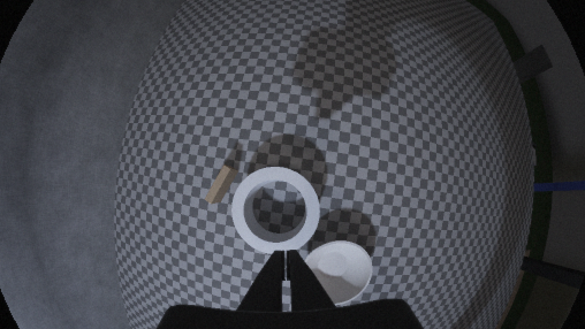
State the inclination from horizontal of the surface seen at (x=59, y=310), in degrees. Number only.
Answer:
90
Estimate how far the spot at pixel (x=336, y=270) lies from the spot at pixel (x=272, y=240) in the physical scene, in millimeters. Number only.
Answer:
114
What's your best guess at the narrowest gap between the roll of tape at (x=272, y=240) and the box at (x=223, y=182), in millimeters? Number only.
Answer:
24
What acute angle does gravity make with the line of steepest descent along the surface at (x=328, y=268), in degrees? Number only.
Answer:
90
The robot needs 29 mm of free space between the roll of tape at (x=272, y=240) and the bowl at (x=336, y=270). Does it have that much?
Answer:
No
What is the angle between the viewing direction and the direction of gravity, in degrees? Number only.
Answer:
7
